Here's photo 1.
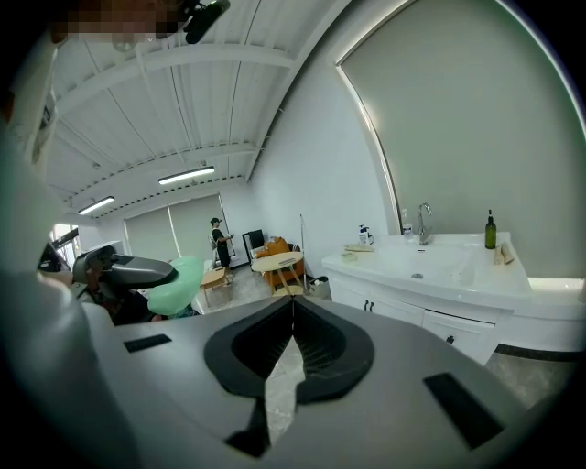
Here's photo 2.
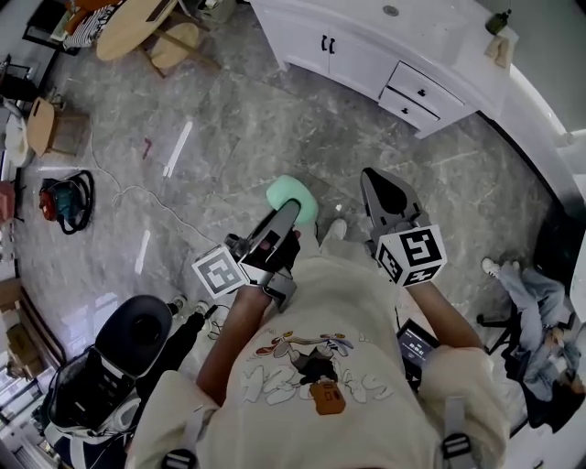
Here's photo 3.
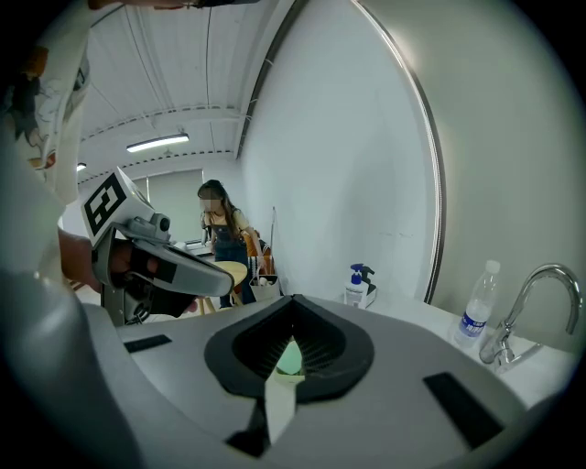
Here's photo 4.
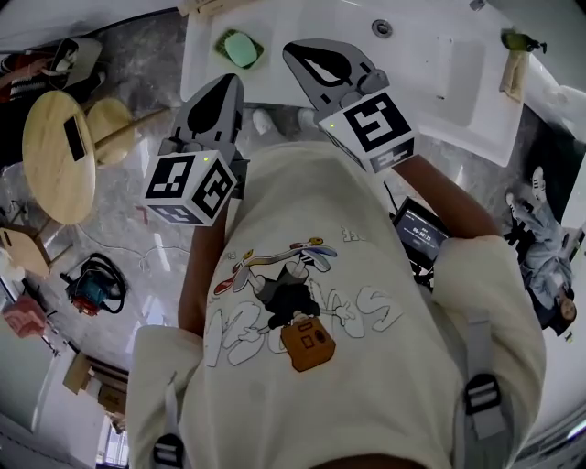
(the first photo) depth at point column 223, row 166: 3.2 m
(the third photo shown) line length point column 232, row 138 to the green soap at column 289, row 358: 3.8 m
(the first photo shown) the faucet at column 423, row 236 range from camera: 0.7 m
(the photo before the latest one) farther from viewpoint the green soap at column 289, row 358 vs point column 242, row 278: point column 242, row 278
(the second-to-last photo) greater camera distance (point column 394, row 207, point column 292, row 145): point column 292, row 145
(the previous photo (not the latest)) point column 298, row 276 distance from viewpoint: 1.1 m
